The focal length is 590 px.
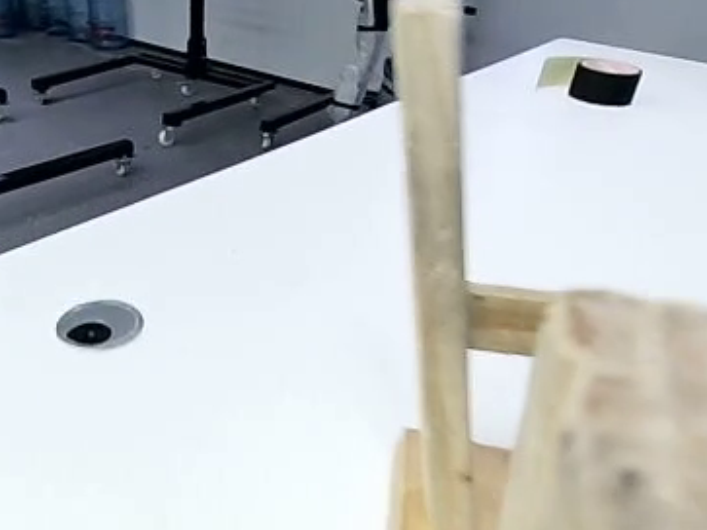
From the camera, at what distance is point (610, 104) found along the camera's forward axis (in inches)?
38.20

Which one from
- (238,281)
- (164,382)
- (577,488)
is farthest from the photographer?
(238,281)

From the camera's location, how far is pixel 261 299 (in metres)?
0.446

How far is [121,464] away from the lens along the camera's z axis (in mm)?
301

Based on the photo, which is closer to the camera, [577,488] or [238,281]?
[577,488]

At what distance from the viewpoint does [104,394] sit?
341mm

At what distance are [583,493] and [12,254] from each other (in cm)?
47.7

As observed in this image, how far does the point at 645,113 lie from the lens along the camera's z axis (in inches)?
37.51

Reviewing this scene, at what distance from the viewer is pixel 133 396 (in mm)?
343

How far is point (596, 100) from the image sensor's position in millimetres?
968

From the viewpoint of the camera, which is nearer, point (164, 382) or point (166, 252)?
point (164, 382)

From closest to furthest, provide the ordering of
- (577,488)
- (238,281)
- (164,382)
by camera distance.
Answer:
(577,488) → (164,382) → (238,281)

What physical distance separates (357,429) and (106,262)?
0.829ft

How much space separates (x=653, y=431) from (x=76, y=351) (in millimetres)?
355

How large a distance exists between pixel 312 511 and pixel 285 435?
0.051 meters

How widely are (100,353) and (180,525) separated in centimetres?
14.3

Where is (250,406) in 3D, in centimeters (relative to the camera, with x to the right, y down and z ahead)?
(-6.3, 8.6, 35.0)

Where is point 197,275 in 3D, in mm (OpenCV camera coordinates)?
(-125, 9, 460)

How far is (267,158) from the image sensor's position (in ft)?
2.209

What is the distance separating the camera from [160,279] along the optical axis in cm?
44.8

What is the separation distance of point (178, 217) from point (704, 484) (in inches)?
19.52

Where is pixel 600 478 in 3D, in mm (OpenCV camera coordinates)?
(36, 31, 92)
